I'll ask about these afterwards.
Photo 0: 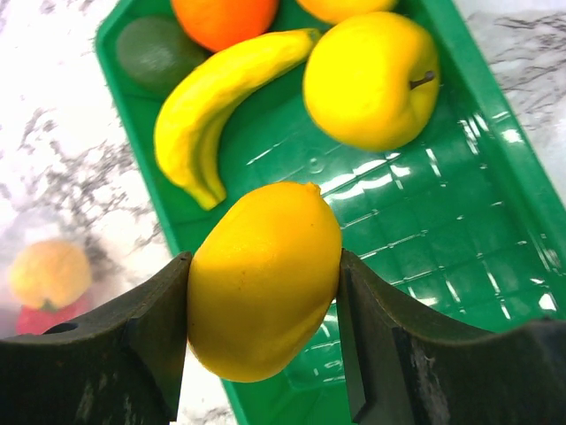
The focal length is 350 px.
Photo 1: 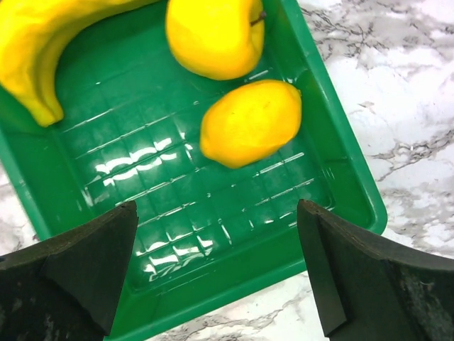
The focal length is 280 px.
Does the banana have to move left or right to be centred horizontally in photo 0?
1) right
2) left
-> 1
